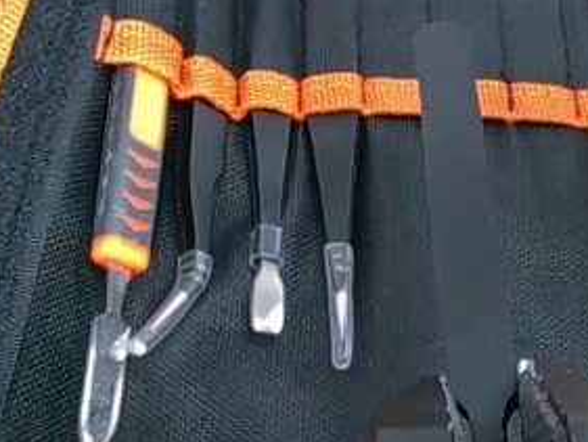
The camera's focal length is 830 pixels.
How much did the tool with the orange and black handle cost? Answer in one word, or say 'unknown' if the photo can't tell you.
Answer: Unknown
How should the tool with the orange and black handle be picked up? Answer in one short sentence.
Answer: Grip it by its handle and slide it gently out of the elastic loop, keeping clear of the metal tip.
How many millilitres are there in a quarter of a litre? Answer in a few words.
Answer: 250 millilitres
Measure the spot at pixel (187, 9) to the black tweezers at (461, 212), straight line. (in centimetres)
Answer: approx. 11.0 cm
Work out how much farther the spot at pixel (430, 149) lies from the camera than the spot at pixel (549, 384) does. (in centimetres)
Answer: approx. 3.5 cm
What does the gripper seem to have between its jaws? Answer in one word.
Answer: Strip
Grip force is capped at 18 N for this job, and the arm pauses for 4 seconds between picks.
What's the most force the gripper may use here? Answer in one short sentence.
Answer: The gripper may use at most 18 N.
